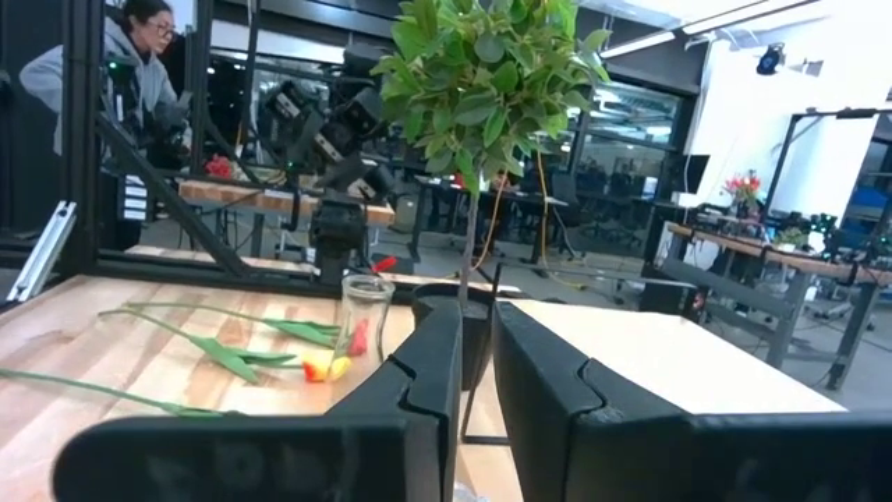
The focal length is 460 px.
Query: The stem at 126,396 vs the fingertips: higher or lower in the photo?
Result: In the photo, the stem at 126,396 appears lower than the fingertips.
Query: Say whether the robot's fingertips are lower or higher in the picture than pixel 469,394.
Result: The robot's fingertips are higher in the picture.
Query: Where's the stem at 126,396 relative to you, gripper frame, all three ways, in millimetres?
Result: Travel 303 millimetres left, 217 millimetres down and 242 millimetres forward.
